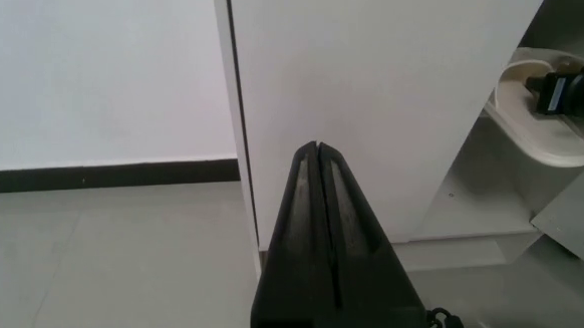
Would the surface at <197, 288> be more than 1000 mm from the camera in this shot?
no
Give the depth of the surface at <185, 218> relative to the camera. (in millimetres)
Roughly 624 mm from the viewpoint.
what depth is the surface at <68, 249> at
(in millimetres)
584 mm or so.
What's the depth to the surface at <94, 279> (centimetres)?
Looks like 55.3 cm.
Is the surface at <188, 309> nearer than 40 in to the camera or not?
yes
